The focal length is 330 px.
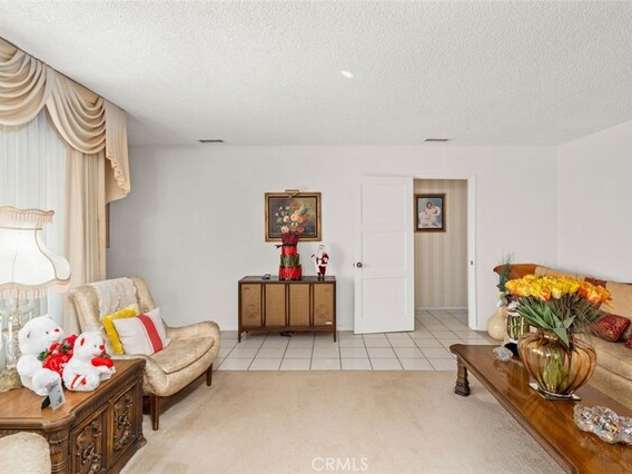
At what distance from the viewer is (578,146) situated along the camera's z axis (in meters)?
4.24

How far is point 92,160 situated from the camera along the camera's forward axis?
3113 mm

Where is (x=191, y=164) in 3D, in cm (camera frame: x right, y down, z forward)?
(-172, -101, 465)

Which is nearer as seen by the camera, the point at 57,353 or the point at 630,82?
the point at 57,353

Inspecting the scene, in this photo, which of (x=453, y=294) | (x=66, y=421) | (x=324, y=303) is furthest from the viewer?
(x=453, y=294)

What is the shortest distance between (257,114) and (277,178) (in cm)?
139

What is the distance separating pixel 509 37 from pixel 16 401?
10.9 feet

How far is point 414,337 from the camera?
4.34 metres

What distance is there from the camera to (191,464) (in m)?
2.02

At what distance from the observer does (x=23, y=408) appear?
63.4 inches

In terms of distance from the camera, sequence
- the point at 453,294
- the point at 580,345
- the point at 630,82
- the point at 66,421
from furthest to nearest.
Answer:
the point at 453,294, the point at 630,82, the point at 580,345, the point at 66,421

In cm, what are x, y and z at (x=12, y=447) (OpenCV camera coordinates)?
(-105, 73, 117)

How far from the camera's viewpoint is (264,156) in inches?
183

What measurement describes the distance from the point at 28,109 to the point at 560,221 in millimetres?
5862

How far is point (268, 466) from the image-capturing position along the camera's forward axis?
1985 millimetres

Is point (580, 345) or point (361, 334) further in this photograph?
point (361, 334)

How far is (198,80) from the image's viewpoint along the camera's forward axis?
260cm

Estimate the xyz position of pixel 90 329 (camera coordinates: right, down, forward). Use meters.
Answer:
(-1.69, 0.70, 2.53)

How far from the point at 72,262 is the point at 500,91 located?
386cm

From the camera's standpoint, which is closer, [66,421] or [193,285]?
[66,421]

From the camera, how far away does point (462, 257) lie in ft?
19.5

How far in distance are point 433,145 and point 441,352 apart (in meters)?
2.72

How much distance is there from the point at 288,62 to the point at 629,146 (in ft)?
12.3
